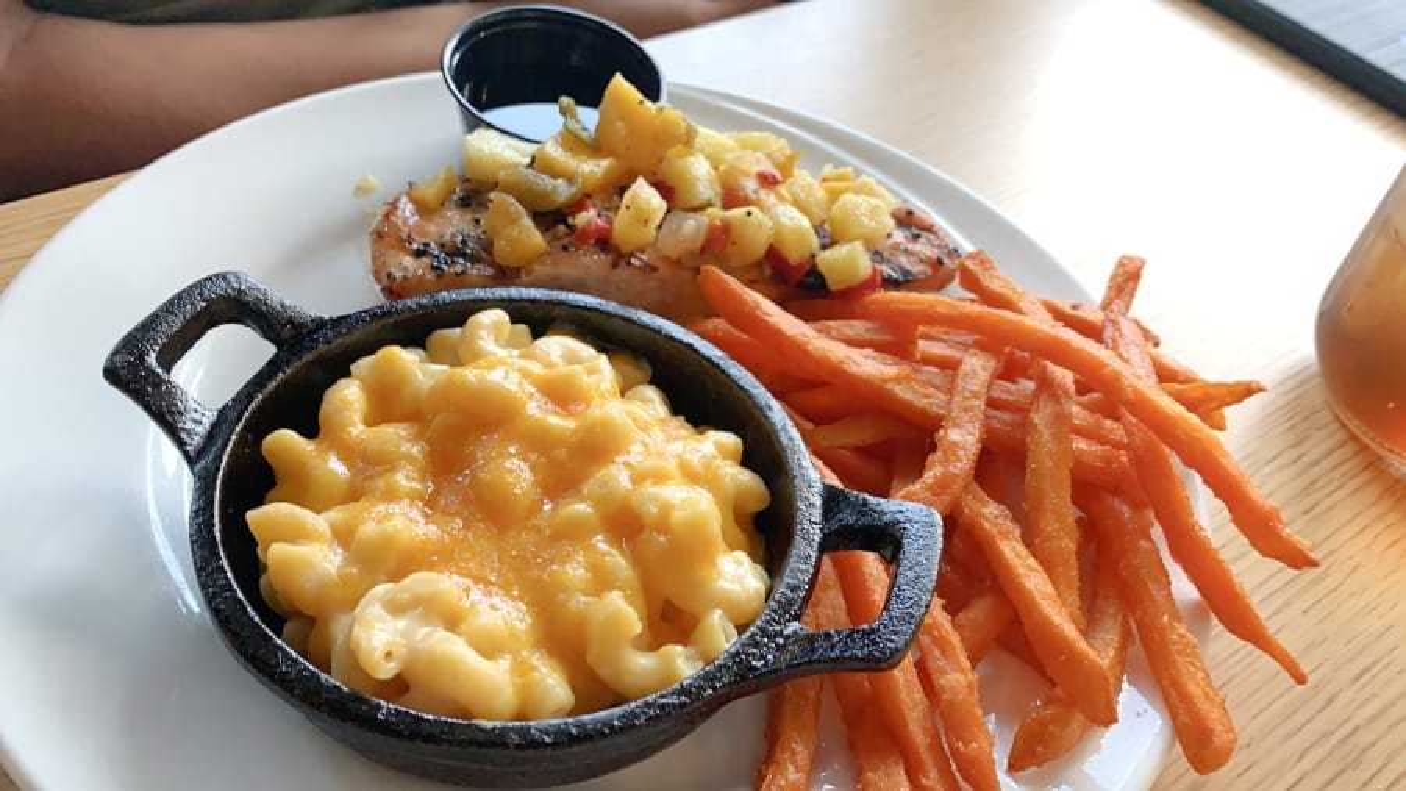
Looking at the grilled chicken breast at pixel (x=605, y=266) and the skillet handle at pixel (x=183, y=333), what sits nearer the lens is the skillet handle.
The grilled chicken breast at pixel (x=605, y=266) and pixel (x=194, y=314) are one hundred twenty-one millimetres apart.
Looking through the camera, the diced pineapple at pixel (x=638, y=127) is about four hundred forty-seven millimetres away.
